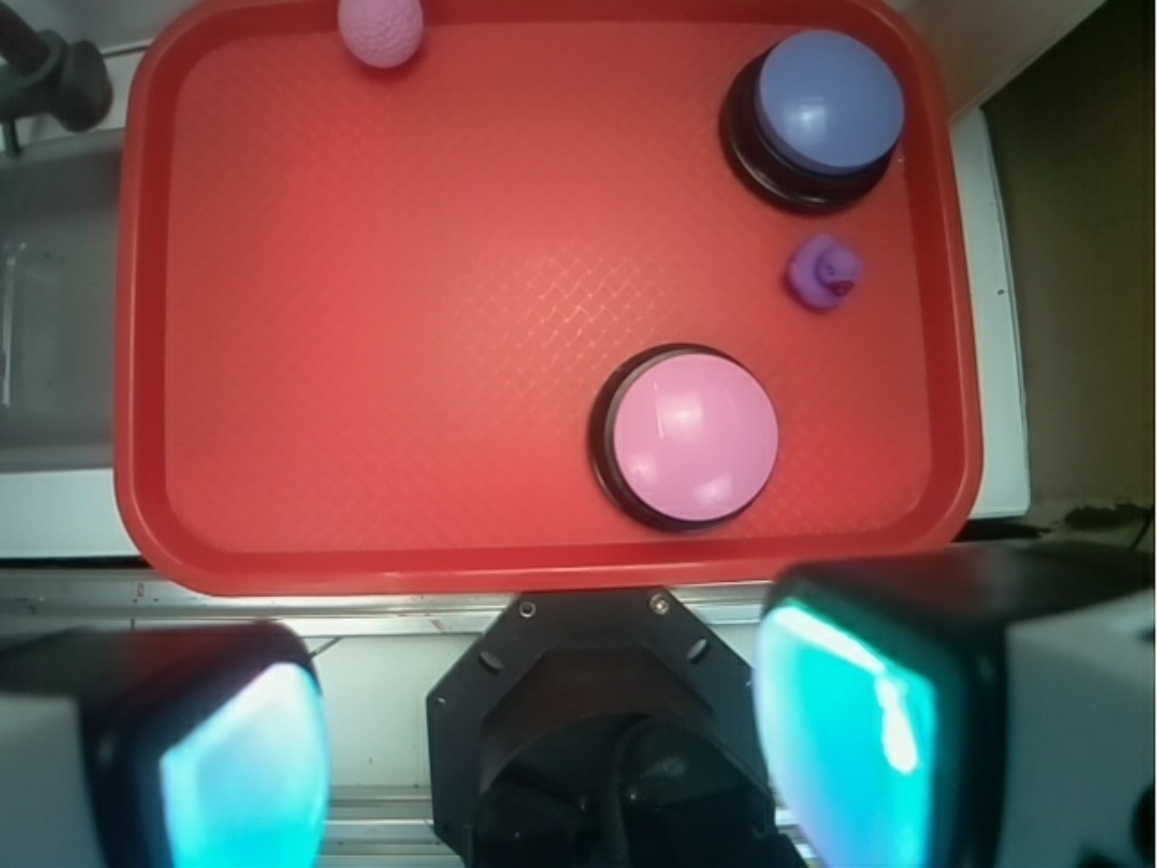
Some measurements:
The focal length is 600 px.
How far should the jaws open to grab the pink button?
7.1 centimetres.
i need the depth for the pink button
25.2 centimetres.
